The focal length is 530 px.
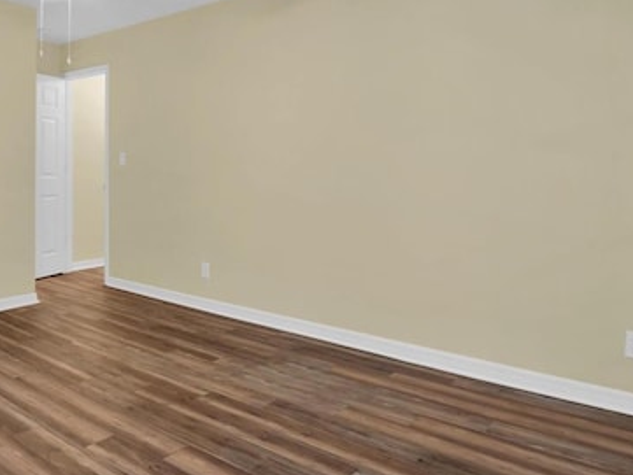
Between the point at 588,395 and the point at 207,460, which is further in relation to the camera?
the point at 588,395

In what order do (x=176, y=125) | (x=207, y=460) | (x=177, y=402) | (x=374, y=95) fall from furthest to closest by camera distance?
(x=176, y=125) > (x=374, y=95) > (x=177, y=402) > (x=207, y=460)

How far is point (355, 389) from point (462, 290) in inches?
33.3

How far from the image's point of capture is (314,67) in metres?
3.61

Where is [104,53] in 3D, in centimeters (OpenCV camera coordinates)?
(-204, -177, 479)

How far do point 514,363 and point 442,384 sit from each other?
399 mm

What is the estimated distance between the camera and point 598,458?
244cm

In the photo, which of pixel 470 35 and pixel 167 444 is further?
pixel 470 35

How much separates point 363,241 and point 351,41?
1302 mm

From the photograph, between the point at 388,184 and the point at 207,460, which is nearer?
the point at 207,460

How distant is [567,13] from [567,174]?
82 cm

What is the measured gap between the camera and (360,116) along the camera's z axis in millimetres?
3464

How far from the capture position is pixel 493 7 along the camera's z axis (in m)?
2.97

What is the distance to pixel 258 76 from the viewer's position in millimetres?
3868

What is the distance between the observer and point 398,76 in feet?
10.8

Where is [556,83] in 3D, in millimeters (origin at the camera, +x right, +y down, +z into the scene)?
(1217, -804, 2866)

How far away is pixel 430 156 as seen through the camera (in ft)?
10.6

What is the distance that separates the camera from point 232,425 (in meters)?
2.50

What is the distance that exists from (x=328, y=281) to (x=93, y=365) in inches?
62.4

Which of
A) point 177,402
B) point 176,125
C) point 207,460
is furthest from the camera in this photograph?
point 176,125

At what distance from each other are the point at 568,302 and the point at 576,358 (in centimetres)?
28

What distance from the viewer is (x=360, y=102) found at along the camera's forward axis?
11.3 ft

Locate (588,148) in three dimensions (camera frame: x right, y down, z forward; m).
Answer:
(1.34, -0.46, 2.83)
